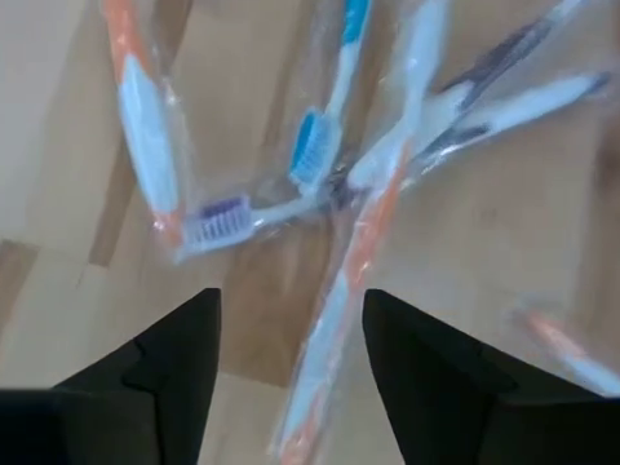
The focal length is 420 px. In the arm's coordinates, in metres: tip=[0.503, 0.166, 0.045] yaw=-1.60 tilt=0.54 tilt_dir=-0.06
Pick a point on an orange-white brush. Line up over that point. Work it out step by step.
Orange-white brush: pixel (349, 279)
Spot straight below the gripper: (278, 306)
Error right in the image ~ 0.025 m
Error up in the image ~ 0.010 m
Image right, in the arm's axes = (cos(yaw), sin(yaw)) = (cos(-1.60), sin(-1.60)) = (-0.029, -1.000)
Image up, in the arm's axes = (-sin(yaw), cos(yaw)) = (1.000, -0.029)
Move = error right * image right + error up * image up = 0.025 * (-0.029, -1.000) + 0.010 * (1.000, -0.029) = (0.009, -0.025) m
Target = tip + move = (0.503, 0.166) + (0.009, -0.025) = (0.512, 0.141) m
Distance to move = sqrt(0.009**2 + (-0.025)**2) = 0.027 m
Lined up to begin with (within 0.02 m)? 0.027 >= 0.02, so no
